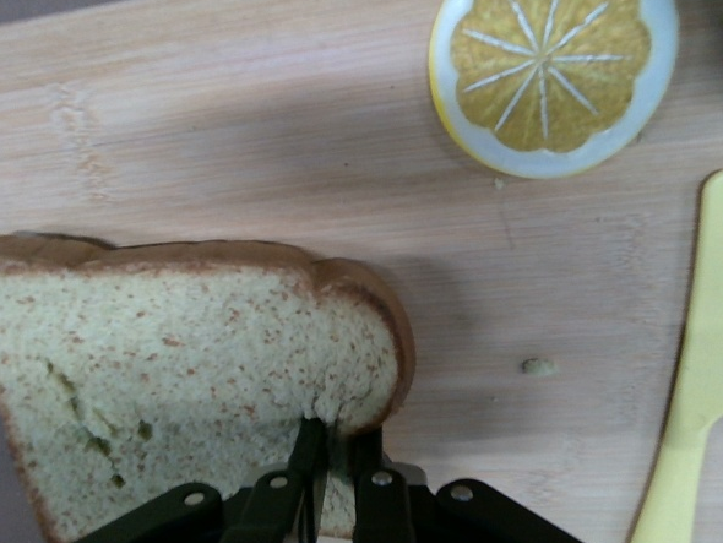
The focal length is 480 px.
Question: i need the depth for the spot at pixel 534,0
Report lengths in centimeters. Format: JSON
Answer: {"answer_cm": 11.0}

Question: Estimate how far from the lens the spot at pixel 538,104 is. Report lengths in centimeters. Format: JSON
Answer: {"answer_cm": 11.9}

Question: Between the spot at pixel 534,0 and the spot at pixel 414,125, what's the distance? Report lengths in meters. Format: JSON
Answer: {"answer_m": 0.041}

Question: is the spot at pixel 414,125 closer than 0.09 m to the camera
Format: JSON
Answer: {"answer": false}

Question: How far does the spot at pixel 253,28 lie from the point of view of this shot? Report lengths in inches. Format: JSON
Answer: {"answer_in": 4.9}

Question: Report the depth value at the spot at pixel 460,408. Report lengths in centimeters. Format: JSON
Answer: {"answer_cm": 16.3}

